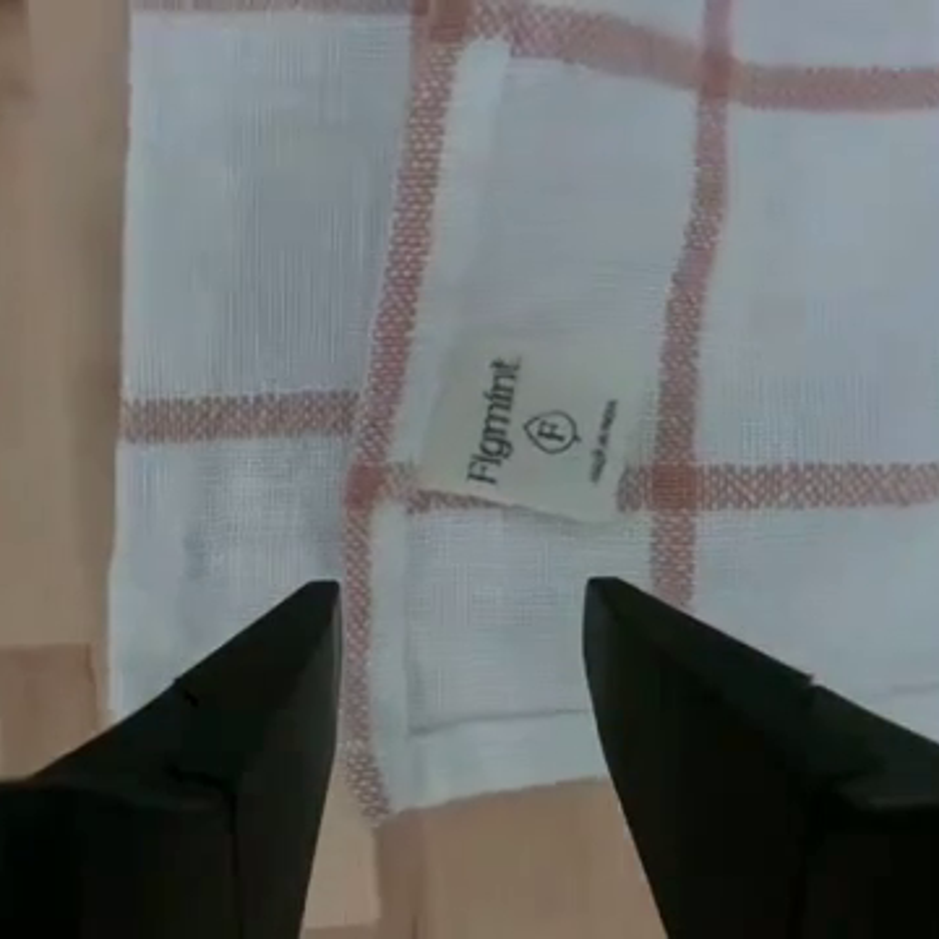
Figure out whether the small label lies left or right of the hand. Answer in a sentence. In this image, the small label sits on the gripper's right.
Suppose you drive the end effector forward by 2 cm. Would you still come up short of the small label? (yes/no) Yes
Wrist camera view: which way, up or down, to aim the gripper at the cloth seen at [867, 199]? Answer in a sentence. In the wrist camera image, pointing straight at the cloth seen at [867, 199] requires the gripper to move up.
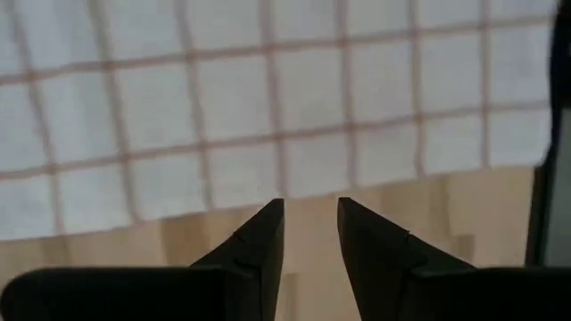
Figure out whether the cloth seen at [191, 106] lies left or right of the hand. Answer in a sentence. In this image, the cloth sits on the gripper's left.
Suppose you drive the end effector forward by 20 cm. Would you still come up short of the cloth? (yes/no) No
Wrist camera view: which way, up or down, to aim the gripper at the cloth? Answer in a sentence. In the wrist camera image, pointing straight at the cloth requires the gripper to move up.
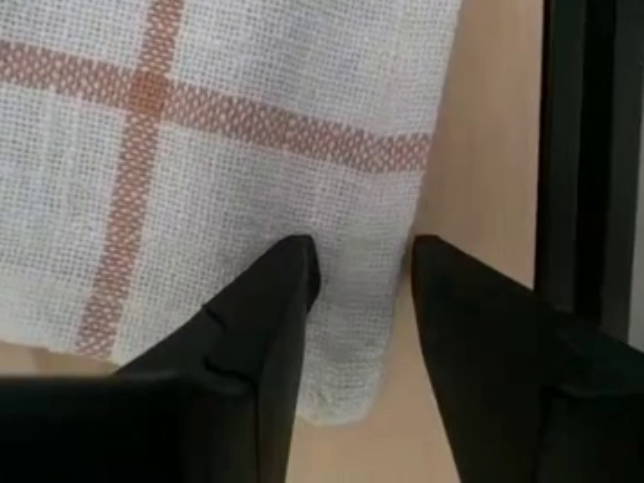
Figure out whether the cloth seen at [92, 36] lies left or right of the hand. Answer in a sentence. In this image, the cloth seen at [92, 36] sits on the gripper's left.
Wrist camera view: which way, up or down, to aim the gripper at the cloth seen at [92, 36]? Answer in a sentence. In the wrist camera image, pointing straight at the cloth seen at [92, 36] requires the gripper to move up.
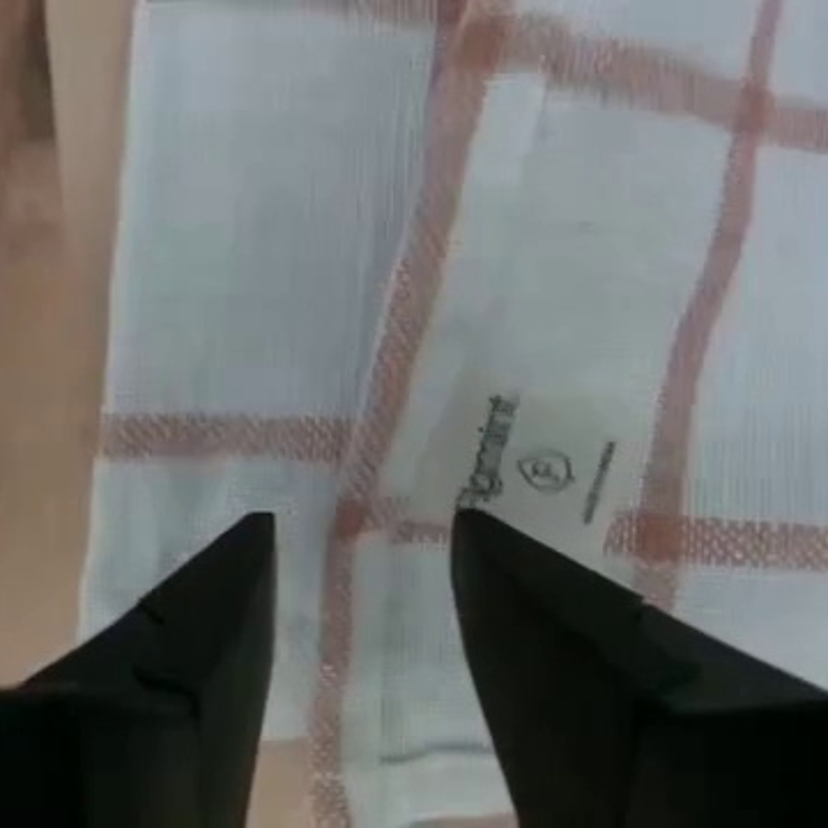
Figure out whether the cloth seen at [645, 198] lies left or right of the hand. Answer in a sentence. In this image, the cloth sits on the gripper's right.
Wrist camera view: which way, up or down, to aim the gripper at the small label seen at [520, 461]? Answer in a sentence. In the wrist camera image, pointing straight at the small label seen at [520, 461] requires the gripper to move up.
